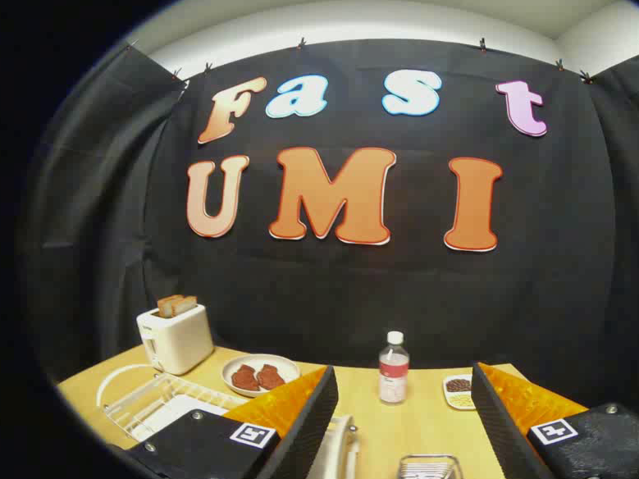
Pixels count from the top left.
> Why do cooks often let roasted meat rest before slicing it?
Resting helps the meat hold on to its juices when it is cut.
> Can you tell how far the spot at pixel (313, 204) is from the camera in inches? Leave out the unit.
28.8
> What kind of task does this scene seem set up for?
Preparing or serving food
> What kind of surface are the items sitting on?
A light wood-coloured tabletop
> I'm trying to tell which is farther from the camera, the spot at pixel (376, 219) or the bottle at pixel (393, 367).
spot at pixel (376, 219)
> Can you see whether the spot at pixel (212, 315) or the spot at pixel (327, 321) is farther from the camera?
spot at pixel (212, 315)
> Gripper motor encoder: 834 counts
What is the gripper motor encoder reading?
834 counts
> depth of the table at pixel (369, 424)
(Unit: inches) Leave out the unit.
14.3
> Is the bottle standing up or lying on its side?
Standing upright
